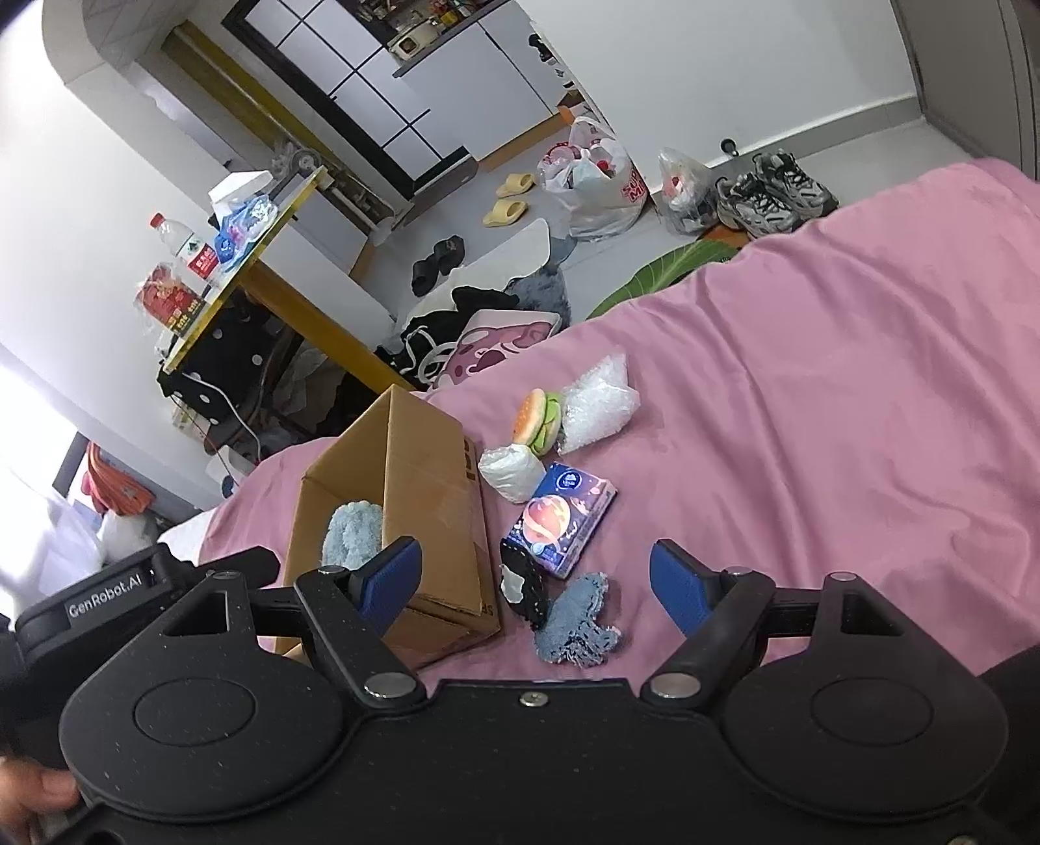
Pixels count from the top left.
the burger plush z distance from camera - 34.4cm
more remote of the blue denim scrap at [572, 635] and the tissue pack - The tissue pack
